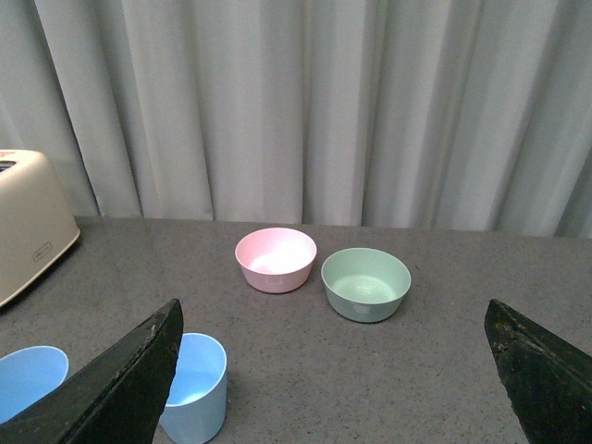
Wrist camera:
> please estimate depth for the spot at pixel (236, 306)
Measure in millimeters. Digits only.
507
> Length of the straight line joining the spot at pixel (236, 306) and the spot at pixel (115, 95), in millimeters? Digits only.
413
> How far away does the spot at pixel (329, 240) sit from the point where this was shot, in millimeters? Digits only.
654
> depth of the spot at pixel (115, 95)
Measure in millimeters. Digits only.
615
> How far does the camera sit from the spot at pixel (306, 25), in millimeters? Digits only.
555
